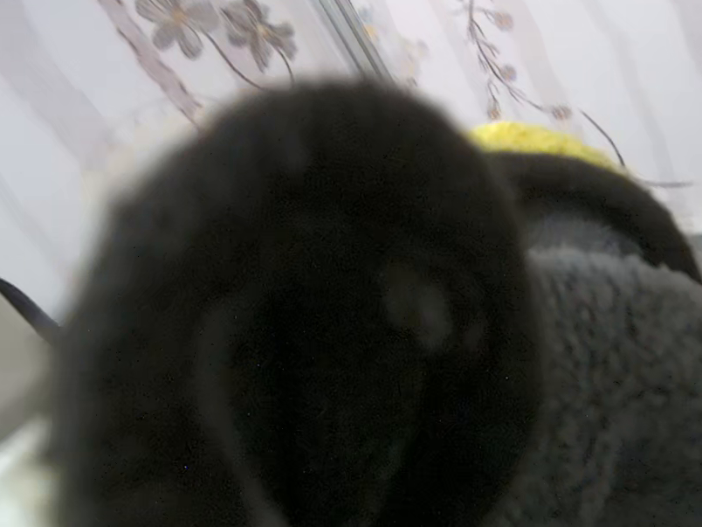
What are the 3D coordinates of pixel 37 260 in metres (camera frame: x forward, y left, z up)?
(0.650, 0.326, 0.005)

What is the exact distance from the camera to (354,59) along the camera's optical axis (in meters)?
0.875

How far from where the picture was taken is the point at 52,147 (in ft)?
2.176

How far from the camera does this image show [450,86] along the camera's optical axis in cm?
82.2

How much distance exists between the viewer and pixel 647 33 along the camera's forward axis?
23.33 inches

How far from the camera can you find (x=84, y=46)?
0.683 metres

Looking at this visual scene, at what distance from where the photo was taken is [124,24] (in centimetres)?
70.6

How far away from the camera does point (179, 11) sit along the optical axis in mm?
740

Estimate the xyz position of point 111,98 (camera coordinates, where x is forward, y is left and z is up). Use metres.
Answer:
(0.696, 0.272, 0.180)

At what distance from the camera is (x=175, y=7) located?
2.417 feet

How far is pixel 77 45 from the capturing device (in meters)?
0.679

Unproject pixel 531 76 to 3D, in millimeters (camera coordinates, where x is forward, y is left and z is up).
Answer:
(720, -231, 222)

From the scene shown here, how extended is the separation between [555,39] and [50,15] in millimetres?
572
